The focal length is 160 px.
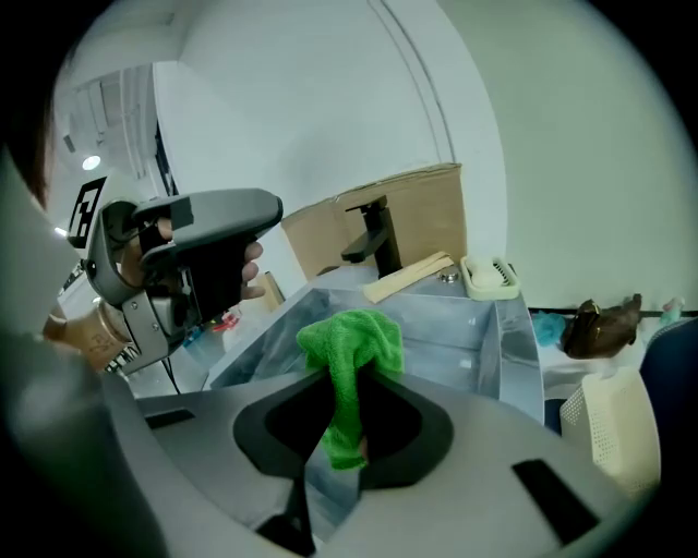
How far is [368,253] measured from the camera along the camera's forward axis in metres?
0.235

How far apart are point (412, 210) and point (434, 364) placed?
12.77 inches

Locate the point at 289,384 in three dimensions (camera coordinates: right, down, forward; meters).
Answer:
(-0.031, 0.051, 0.072)

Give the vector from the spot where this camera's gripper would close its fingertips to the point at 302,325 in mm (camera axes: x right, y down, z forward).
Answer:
(-121, 59, 311)

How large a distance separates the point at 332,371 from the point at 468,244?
0.373m

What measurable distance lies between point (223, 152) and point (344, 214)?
0.774m

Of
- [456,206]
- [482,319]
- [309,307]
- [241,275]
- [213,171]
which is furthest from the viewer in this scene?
[213,171]

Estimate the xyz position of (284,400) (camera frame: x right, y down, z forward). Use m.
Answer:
(-0.028, 0.050, 0.058)

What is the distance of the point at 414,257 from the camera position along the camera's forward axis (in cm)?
38.6

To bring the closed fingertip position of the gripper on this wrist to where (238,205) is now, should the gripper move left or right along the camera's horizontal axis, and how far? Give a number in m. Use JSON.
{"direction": "left", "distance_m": 0.067}

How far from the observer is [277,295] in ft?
3.221

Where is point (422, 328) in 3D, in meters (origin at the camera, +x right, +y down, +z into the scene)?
(0.148, 0.095, 0.320)

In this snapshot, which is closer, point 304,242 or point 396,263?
point 396,263

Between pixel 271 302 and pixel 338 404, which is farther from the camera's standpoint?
pixel 271 302

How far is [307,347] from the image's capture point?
0.107 meters

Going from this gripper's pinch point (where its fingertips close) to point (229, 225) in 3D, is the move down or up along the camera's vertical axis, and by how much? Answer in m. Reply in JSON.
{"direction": "up", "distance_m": 0.090}

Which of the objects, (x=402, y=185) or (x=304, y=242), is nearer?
(x=402, y=185)

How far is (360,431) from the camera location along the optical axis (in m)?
0.092

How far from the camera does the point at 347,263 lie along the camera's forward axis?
0.520 m

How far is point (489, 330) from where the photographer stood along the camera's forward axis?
217 millimetres

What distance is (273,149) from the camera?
441mm

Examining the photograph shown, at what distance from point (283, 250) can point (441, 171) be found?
68.1 cm

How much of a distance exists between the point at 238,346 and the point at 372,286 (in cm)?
32.4

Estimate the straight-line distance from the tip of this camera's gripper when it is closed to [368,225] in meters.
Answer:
0.255

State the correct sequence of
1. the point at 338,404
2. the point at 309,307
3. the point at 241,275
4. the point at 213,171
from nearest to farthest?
the point at 338,404 → the point at 241,275 → the point at 309,307 → the point at 213,171

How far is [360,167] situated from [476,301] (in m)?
0.389

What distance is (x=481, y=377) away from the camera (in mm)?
211
